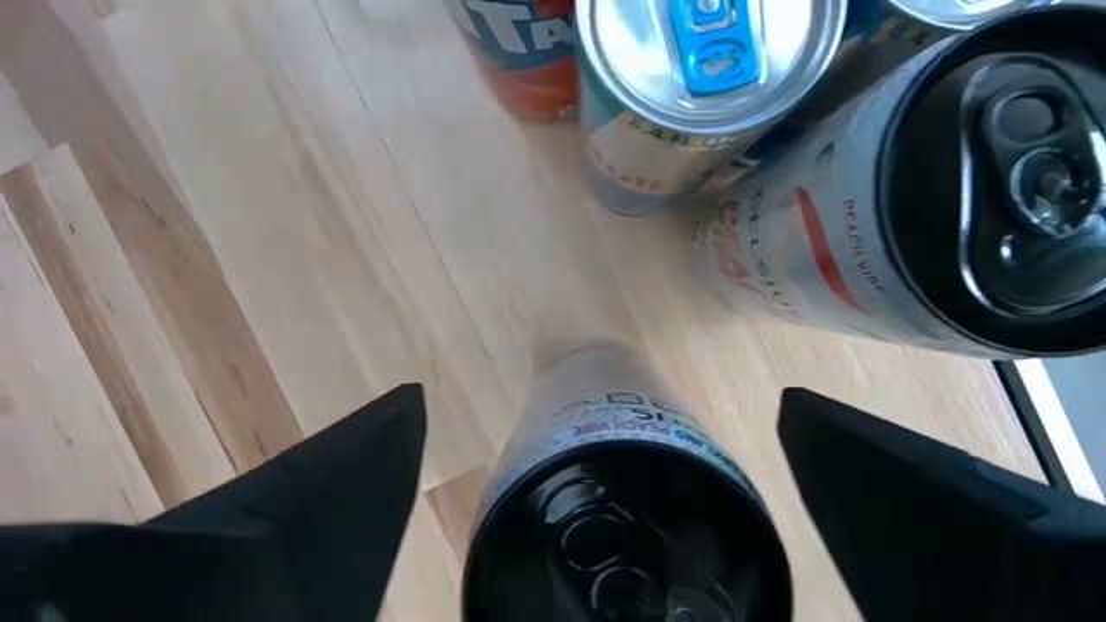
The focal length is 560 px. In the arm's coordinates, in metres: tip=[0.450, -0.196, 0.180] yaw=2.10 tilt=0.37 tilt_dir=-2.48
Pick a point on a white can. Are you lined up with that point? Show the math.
White can: at (624, 517)
Spot straight below the gripper: (617, 405)
Error right in the picture: about 0.001 m
Error up in the picture: about -0.017 m
Picture right, in the arm's axes = (cos(yaw), sin(yaw)) = (cos(2.10), sin(2.10)) = (-0.505, 0.863)
Picture up, in the arm's axes = (-sin(yaw), cos(yaw)) = (-0.863, -0.505)
Move = error right * picture right + error up * picture up = 0.001 * (-0.505, 0.863) + (-0.017) * (-0.863, -0.505) = (0.014, 0.009) m
Goal = tip + move = (0.450, -0.196) + (0.014, 0.009) = (0.464, -0.187) m
Distance to move = sqrt(0.014^2 + 0.009^2) = 0.017 m
Lined up (within 0.02 m)? 0.017 < 0.02, so yes
